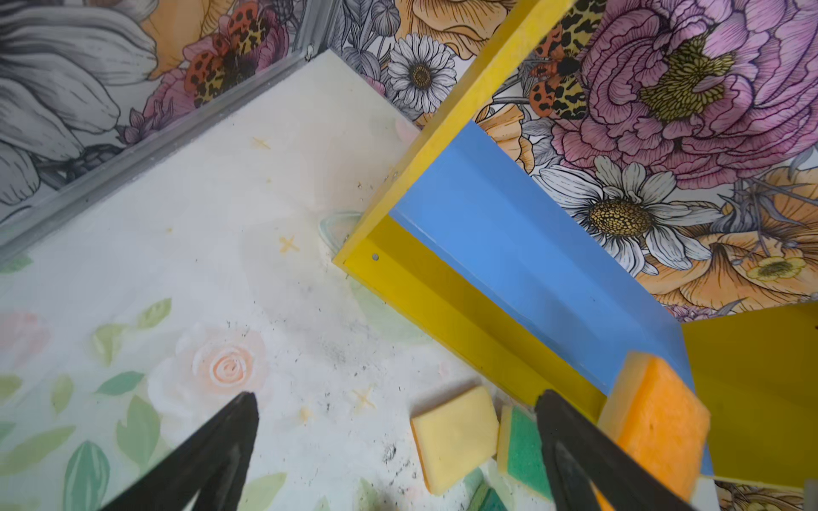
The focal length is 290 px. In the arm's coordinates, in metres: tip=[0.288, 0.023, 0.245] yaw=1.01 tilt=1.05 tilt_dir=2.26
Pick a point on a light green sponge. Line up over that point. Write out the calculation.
Light green sponge: at (521, 465)
Going straight down, the gripper lands at: (277, 414)
Offset right in the image ≈ 0.279 m
Offset up in the image ≈ -0.053 m
Image right, in the arm's axes = (cos(yaw), sin(yaw)) = (cos(1.01), sin(1.01)) = (0.532, 0.847)
Image up, in the arm's axes = (-sin(yaw), cos(yaw)) = (-0.847, 0.532)
Move = offset right × image right + offset up × image up = 0.279 × (0.532, 0.847) + (-0.053) × (-0.847, 0.532) = (0.193, 0.208) m
New position = tip + move = (0.288, 0.023) + (0.193, 0.208) = (0.481, 0.231) m
Distance to move = √(0.193² + 0.208²) = 0.284 m
Lined up already (within 0.02 m)? 0.284 ≥ 0.02, so no
